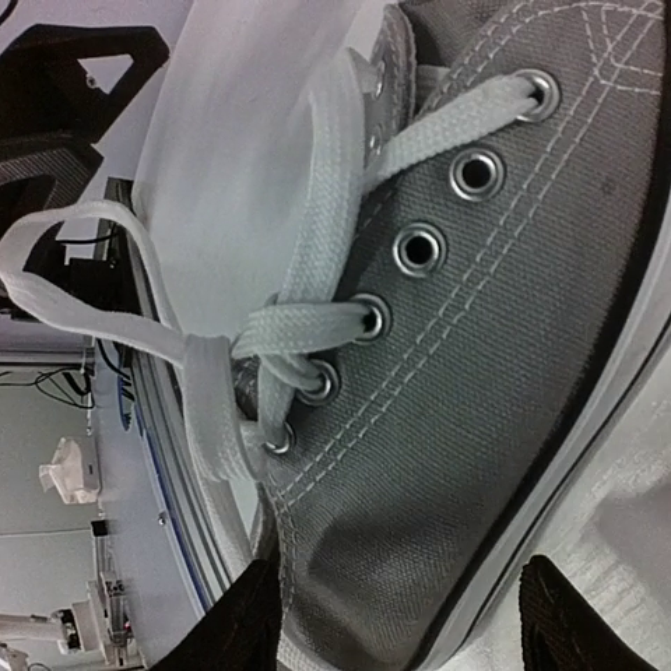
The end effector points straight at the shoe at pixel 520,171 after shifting 0.017 meters to the right and 0.079 meters up.
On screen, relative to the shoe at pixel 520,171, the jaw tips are lower.
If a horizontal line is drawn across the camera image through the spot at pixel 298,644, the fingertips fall above it.
